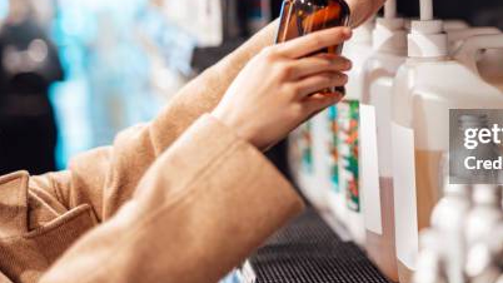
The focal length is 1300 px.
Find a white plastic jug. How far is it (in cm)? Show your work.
Pixel: (379, 143)
Endpoints: (379, 268), (384, 18)
Apparent size = sqrt((384 - 379)^2 + (268 - 18)^2) = 250 px
Actual size ≈ 32.0 cm
Depth = focal length * actual size / apparent size = 1300 * 32.0 / 250 = 166.4 cm
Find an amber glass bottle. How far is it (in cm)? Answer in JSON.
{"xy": [313, 6], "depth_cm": 132.8}
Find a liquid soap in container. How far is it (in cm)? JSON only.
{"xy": [453, 90], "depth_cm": 144.1}
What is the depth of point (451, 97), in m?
1.43
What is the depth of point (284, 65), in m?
1.29
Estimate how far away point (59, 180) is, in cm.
172.6
